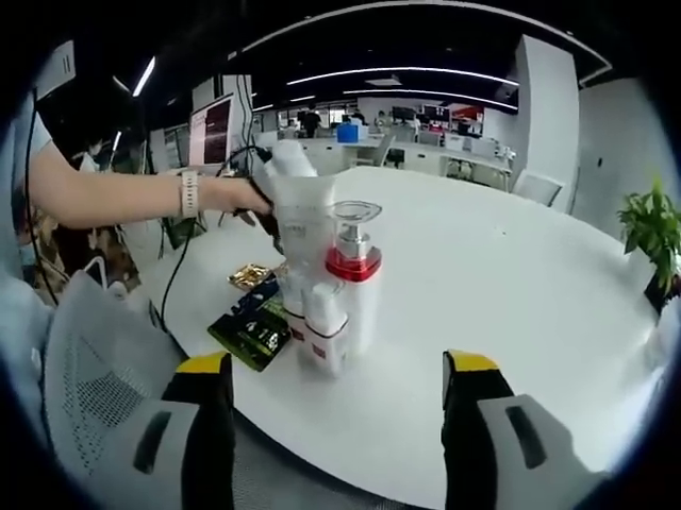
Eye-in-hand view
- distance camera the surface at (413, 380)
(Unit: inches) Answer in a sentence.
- The depth is 7.8in.
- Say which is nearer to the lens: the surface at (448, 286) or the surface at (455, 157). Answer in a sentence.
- That would be the surface at (448, 286).
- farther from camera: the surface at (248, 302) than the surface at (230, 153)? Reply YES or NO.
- NO
